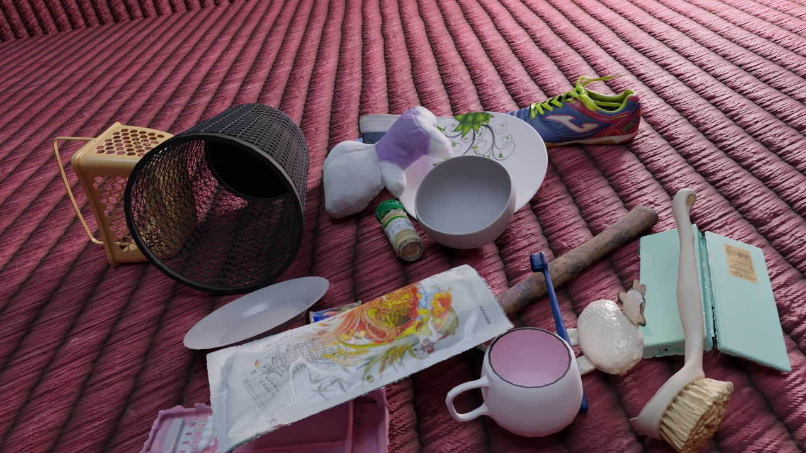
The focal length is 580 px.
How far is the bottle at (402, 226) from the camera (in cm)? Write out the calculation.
Endpoints: (383, 201), (416, 260)
Actual size ≈ 9.2 cm
Size in the image = √((416 − 383)² + (260 − 201)²) = 68 px
Distance from the camera = focal length × actual size / size in the image = 580 × 9.2 / 68 = 78.5 cm
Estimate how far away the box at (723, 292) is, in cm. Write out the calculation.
Endpoints: (641, 331), (783, 331)
Actual size ≈ 14.9 cm
Size in the image = 783 − 641 = 142 px
Distance from the camera = focal length × actual size / size in the image = 580 × 14.9 / 142 = 60.9 cm
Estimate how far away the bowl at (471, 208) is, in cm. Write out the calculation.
Endpoints: (414, 202), (515, 202)
Actual size ≈ 13.6 cm
Size in the image = 515 − 414 = 101 px
Distance from the camera = focal length × actual size / size in the image = 580 × 13.6 / 101 = 78.1 cm
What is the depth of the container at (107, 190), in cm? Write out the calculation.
Endpoints: (115, 122), (114, 266)
Actual size ≈ 21.1 cm
Size in the image = √((115 − 114)² + (266 − 122)²) = 144 px
Distance from the camera = focal length × actual size / size in the image = 580 × 21.1 / 144 = 85.0 cm
